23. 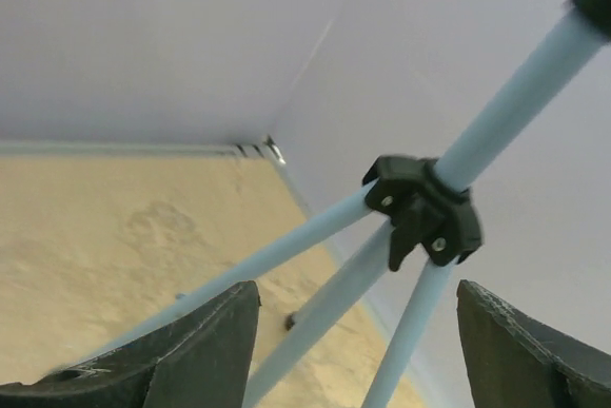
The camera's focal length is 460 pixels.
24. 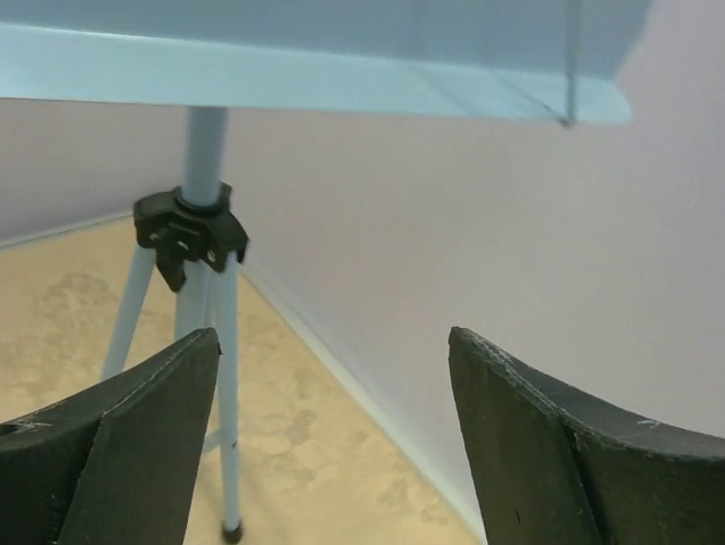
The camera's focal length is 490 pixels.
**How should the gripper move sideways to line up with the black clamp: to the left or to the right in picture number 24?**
left

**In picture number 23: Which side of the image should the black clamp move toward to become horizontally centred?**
left

